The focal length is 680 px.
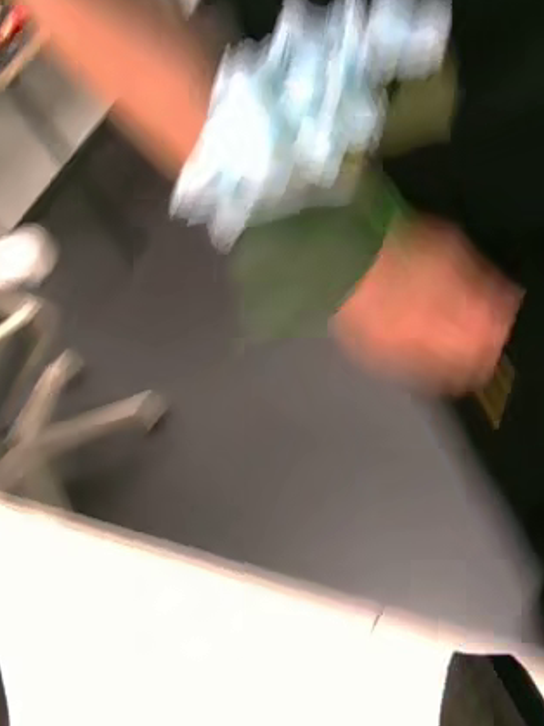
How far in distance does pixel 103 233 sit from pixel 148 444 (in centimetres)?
99.8

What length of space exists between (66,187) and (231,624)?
2.485 m

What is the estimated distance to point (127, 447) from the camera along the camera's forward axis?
165.6 cm

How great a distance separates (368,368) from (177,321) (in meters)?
0.611

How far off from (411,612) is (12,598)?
739 millimetres

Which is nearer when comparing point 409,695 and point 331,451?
point 409,695

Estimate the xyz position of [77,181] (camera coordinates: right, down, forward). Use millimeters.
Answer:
(-786, -737, 2669)

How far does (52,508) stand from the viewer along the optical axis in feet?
5.034

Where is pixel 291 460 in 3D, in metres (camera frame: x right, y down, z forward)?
(0.039, 0.200, 1.432)

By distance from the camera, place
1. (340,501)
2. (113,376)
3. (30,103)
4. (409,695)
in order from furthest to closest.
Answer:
(30,103) > (113,376) > (340,501) > (409,695)

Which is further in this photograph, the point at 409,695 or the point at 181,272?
the point at 181,272

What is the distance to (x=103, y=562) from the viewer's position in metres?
0.586

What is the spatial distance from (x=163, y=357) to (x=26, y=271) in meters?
0.835

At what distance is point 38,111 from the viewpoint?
2509 millimetres

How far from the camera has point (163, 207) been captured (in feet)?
7.398

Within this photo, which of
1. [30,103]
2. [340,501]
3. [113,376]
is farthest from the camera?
[30,103]

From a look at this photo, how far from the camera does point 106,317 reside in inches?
79.65

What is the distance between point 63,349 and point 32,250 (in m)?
0.521

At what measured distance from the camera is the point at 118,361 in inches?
73.69

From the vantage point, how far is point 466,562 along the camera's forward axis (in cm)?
115.7

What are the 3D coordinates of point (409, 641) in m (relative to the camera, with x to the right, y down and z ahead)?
(0.087, 0.177, 0.448)

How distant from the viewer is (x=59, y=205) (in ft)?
8.590
